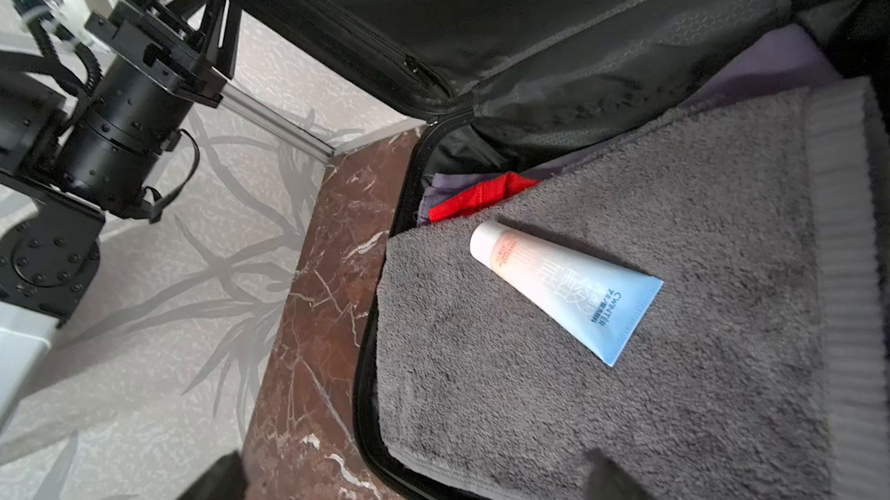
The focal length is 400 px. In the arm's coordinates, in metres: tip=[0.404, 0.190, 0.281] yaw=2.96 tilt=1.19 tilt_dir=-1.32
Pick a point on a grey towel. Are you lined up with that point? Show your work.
Grey towel: pixel (735, 409)
Spot straight below the gripper: (649, 484)
Gap right in the image ≈ 0.045 m
Gap up in the image ≈ 0.029 m
Image right, in the arm's axes = (cos(yaw), sin(yaw)) = (cos(2.96), sin(2.96)) = (-0.984, 0.181)
Image up, in the arm's axes = (-sin(yaw), cos(yaw)) = (-0.181, -0.984)
Move = gap right × image right + gap up × image up = 0.045 × (-0.984, 0.181) + 0.029 × (-0.181, -0.984) = (-0.050, -0.020) m
Target = tip + move = (0.404, 0.190) + (-0.050, -0.020) = (0.354, 0.170) m
Length of the move = √((-0.050)² + (-0.020)²) = 0.054 m
Lined up (within 0.02 m)? 0.054 ≥ 0.02, so no
